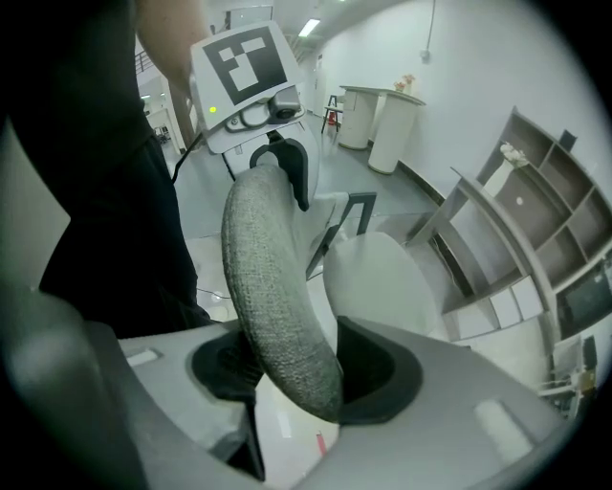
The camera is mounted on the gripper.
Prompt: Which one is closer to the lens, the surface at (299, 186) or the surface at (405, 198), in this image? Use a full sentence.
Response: Depth-wise, of the surface at (299, 186) and the surface at (405, 198), the nearer is the surface at (299, 186).

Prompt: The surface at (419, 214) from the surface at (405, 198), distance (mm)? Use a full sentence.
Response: The surface at (405, 198) lies at a distance from the surface at (419, 214) of about 191 millimetres.

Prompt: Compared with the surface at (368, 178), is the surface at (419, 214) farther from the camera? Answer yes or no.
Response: No

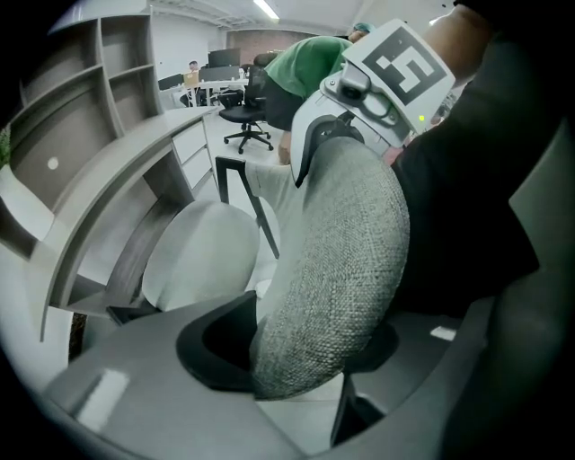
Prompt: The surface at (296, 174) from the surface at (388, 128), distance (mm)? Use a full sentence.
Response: The surface at (388, 128) lies at a distance from the surface at (296, 174) of about 119 millimetres.

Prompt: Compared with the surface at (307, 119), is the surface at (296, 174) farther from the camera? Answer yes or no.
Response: Yes

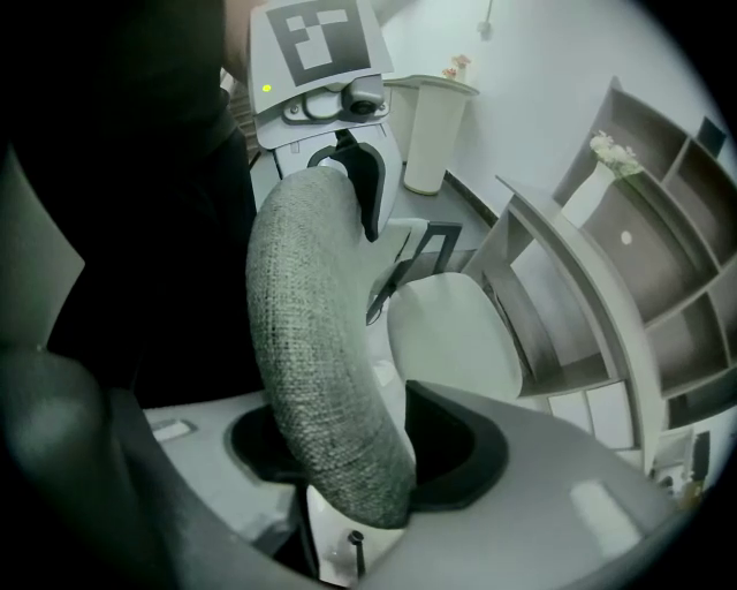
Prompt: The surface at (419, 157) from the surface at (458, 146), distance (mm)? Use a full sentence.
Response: The surface at (458, 146) lies at a distance from the surface at (419, 157) of about 463 millimetres.

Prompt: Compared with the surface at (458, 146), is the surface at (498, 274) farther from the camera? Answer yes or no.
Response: No

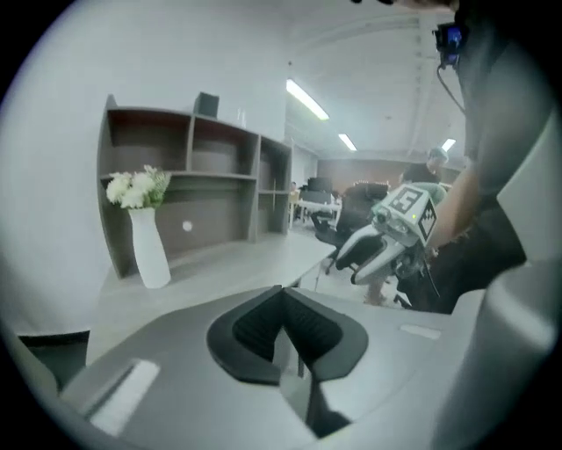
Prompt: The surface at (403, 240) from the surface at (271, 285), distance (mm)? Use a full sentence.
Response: The surface at (271, 285) lies at a distance from the surface at (403, 240) of about 381 millimetres.

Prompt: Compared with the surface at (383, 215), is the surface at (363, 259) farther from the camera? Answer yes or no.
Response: Yes

